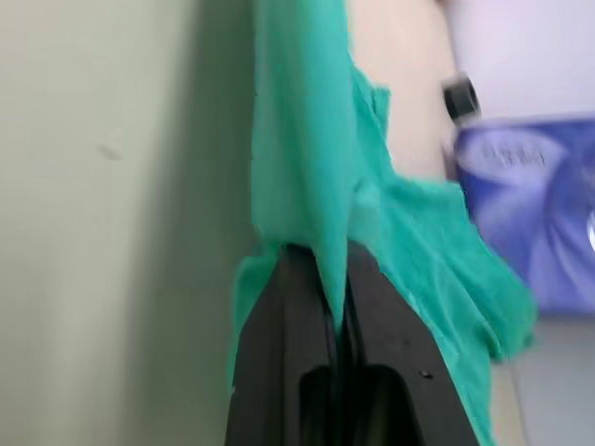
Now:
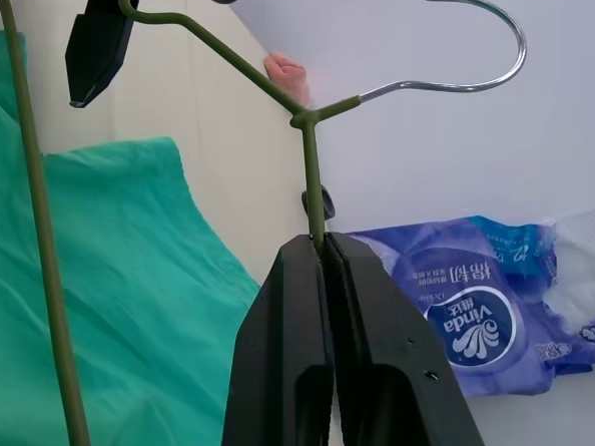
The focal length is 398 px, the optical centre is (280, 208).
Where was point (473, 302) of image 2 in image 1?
out of view
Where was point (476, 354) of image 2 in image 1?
out of view
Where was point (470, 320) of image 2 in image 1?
out of view
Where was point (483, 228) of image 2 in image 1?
out of view
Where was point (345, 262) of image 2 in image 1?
on the gripper
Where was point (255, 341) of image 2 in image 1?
on the gripper
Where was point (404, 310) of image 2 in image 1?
on the gripper
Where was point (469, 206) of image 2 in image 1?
out of view
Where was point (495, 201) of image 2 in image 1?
out of view
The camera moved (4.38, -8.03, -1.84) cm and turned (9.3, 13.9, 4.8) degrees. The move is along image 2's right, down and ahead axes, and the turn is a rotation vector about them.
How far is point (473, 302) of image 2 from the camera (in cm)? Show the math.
Match in image 1: out of view, so can't triangulate
Depth ≈ 50.1 cm
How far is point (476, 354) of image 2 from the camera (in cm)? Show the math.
Match in image 1: out of view, so can't triangulate
Depth ≈ 47.2 cm
